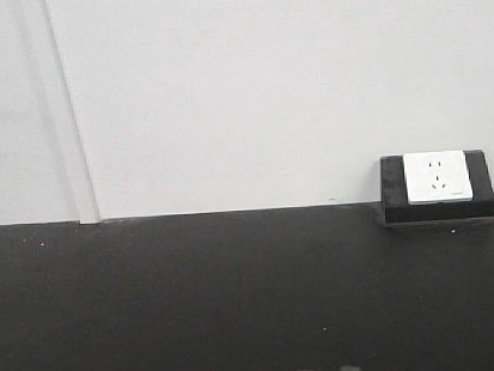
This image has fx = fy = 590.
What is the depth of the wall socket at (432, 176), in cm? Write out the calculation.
Physical span: about 8.4 cm
Opposite edges: (405, 179), (467, 174)
Span in pixels = sqrt((467 - 405)^2 + (179 - 174)^2) = 62 px
Distance from the camera = focal length * physical span / span in pixels = 590 * 8.4 / 62 = 79.9 cm
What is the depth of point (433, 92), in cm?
80.2
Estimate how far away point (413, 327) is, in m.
0.55
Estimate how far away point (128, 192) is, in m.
0.86
